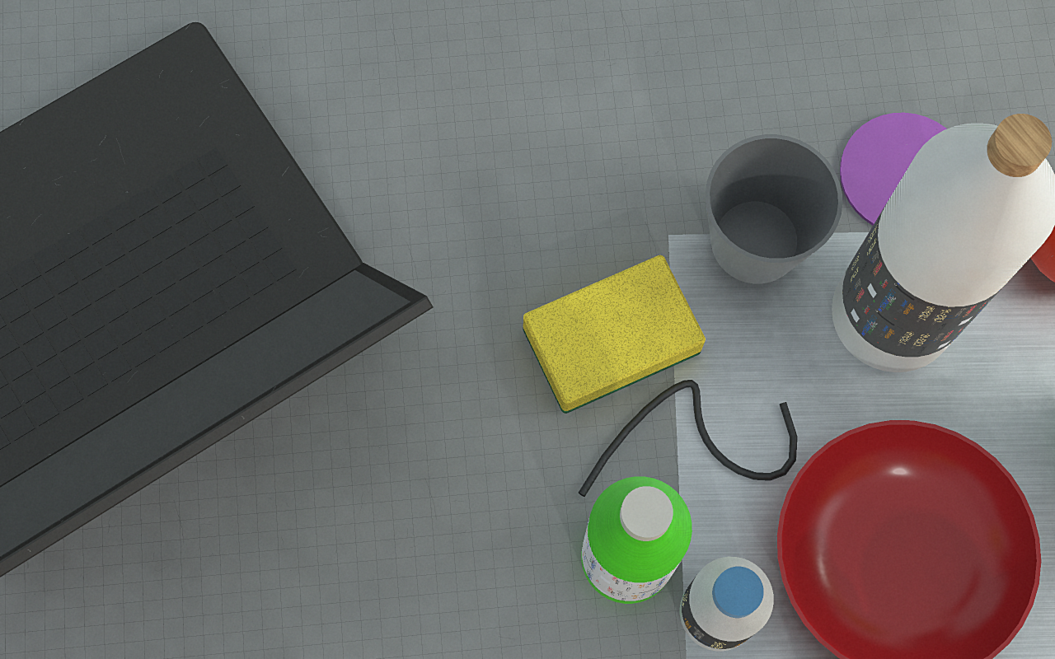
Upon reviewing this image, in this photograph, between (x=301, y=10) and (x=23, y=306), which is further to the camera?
(x=301, y=10)

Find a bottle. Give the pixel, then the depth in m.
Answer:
(726, 604), 0.999 m

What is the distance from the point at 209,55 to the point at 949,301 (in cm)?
56.4

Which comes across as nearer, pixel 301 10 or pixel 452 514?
pixel 452 514

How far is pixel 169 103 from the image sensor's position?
3.923 feet

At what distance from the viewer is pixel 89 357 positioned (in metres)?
1.14

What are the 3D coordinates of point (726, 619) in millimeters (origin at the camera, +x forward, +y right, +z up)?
(1015, 123, -179)

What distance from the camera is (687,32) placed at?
1.23m

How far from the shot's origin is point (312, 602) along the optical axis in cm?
110.6

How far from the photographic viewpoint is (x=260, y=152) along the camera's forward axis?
1.19 meters

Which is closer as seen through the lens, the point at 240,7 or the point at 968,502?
the point at 968,502

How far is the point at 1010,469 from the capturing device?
1.14 metres

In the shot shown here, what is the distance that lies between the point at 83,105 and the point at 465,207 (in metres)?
0.29

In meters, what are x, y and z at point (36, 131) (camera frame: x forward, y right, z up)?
(1.189, -0.355, 0.143)

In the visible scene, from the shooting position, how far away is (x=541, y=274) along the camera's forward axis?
117.3cm

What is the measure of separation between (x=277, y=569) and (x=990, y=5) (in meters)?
0.67

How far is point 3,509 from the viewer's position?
1.03 meters

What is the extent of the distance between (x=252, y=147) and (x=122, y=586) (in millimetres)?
324
